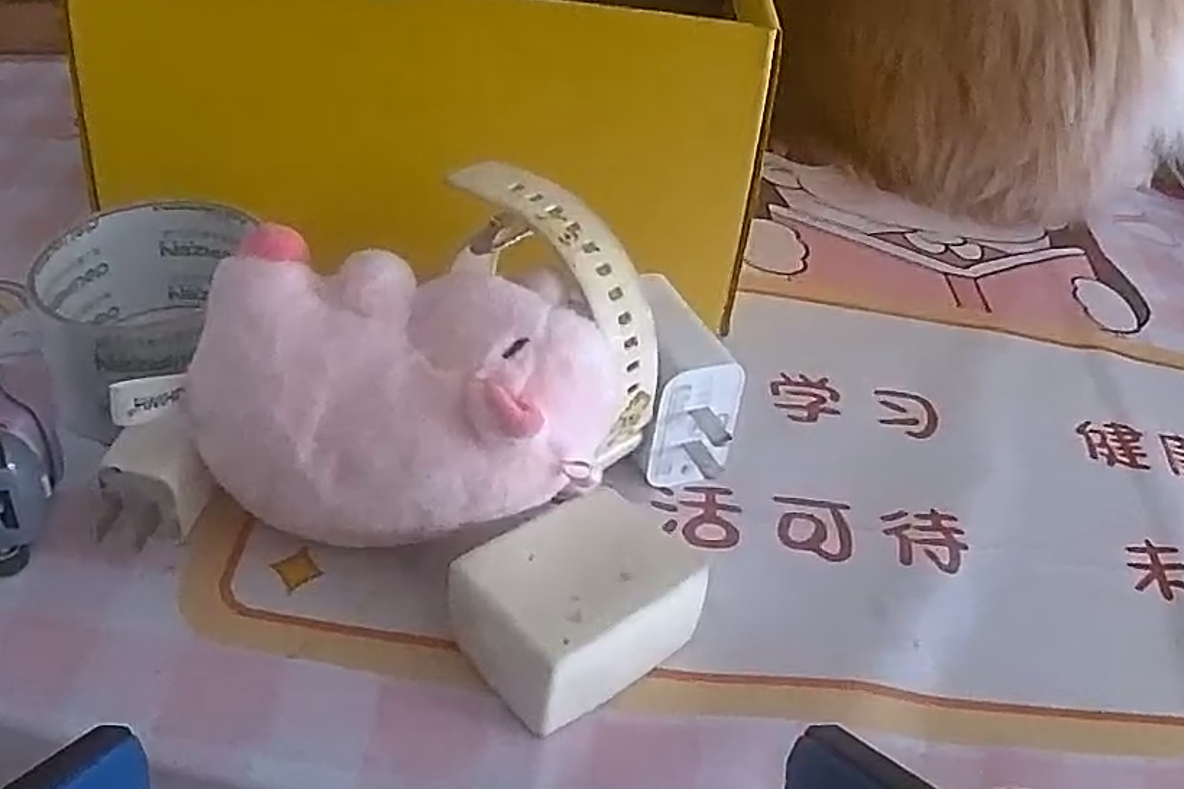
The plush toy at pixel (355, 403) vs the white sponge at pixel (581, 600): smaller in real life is the white sponge.
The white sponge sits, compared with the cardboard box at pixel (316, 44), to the right in the photo.
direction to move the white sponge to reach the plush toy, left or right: left
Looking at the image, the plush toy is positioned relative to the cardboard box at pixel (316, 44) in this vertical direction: down.
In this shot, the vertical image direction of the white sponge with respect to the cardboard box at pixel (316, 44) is down.
